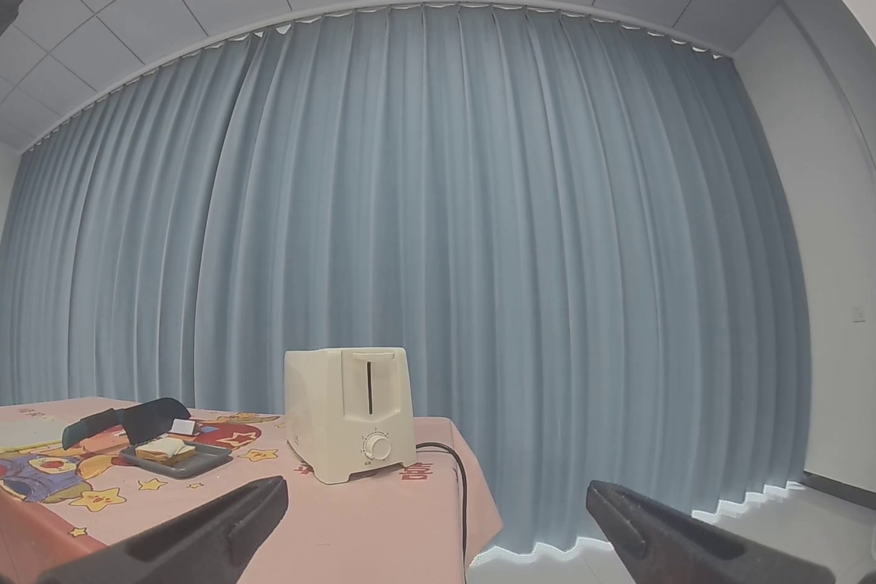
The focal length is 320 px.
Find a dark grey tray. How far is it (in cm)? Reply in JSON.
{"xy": [187, 470], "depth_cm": 31.7}
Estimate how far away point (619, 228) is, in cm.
125.3
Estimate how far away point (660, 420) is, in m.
1.197
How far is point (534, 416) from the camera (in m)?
1.210
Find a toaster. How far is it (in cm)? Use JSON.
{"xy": [347, 397], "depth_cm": 36.3}
